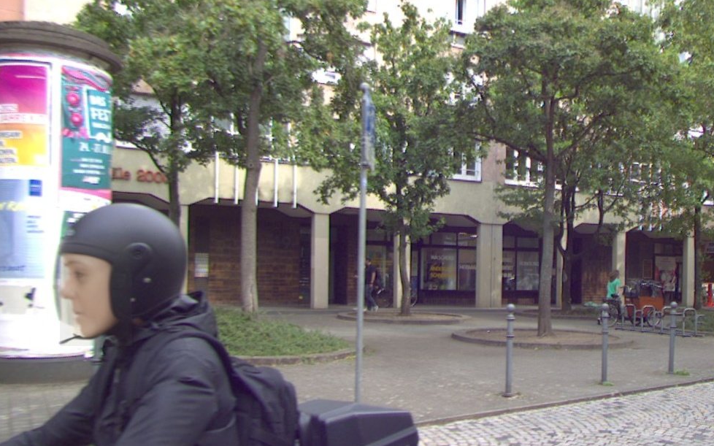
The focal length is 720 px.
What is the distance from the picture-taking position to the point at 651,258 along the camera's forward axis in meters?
34.4

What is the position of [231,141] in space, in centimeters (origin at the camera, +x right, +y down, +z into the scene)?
(-241, -151, 1487)

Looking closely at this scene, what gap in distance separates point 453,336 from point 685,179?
10.7 meters

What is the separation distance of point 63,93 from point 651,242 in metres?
31.0

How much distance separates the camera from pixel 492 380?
9.16 metres

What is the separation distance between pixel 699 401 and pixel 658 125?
1094 centimetres

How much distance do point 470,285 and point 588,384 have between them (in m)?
22.3

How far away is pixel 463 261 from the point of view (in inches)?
1419

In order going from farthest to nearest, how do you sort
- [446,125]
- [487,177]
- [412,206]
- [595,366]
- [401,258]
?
1. [487,177]
2. [401,258]
3. [412,206]
4. [446,125]
5. [595,366]

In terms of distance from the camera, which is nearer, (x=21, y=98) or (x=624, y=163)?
(x=21, y=98)

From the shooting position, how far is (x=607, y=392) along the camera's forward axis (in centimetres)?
854

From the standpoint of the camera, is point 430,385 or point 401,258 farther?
point 401,258

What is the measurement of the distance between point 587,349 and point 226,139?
791 centimetres

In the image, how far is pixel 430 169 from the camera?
21375 millimetres

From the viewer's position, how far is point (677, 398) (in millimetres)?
8376

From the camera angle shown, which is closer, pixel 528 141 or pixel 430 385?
pixel 430 385

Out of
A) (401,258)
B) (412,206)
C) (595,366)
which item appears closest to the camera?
(595,366)

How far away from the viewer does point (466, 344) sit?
13.6 metres

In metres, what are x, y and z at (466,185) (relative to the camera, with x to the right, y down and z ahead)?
(4.17, -1.39, 27.19)

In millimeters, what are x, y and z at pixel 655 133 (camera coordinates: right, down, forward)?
(7932, -2293, 18537)

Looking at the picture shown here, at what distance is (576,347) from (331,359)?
507cm

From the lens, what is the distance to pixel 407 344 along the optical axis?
13656 millimetres

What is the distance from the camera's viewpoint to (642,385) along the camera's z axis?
900cm
